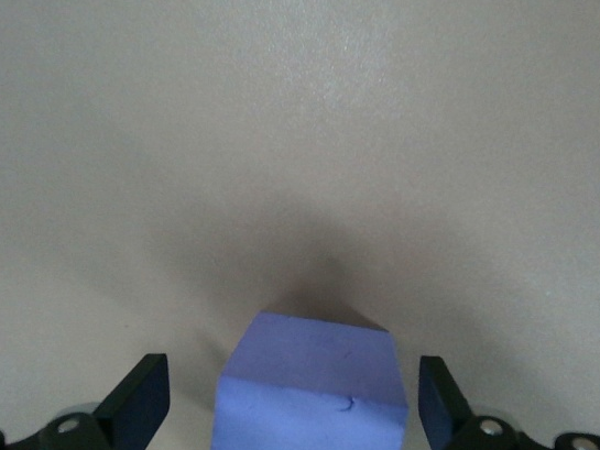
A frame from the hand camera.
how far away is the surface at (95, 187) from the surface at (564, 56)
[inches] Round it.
~8 in.
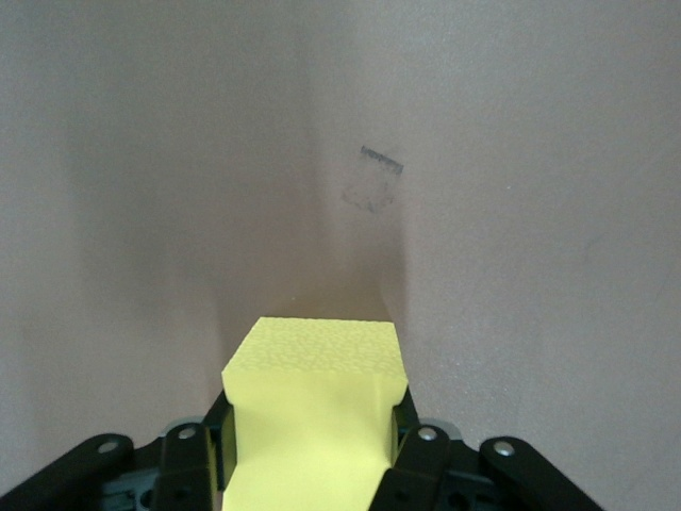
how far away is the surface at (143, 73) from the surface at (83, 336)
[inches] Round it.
~5 in.
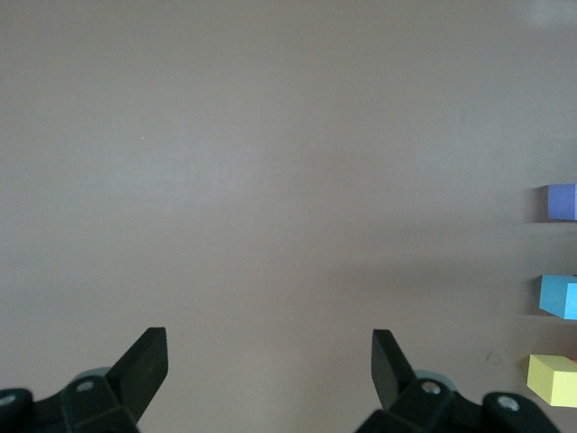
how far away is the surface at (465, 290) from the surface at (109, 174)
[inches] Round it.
~26 in.
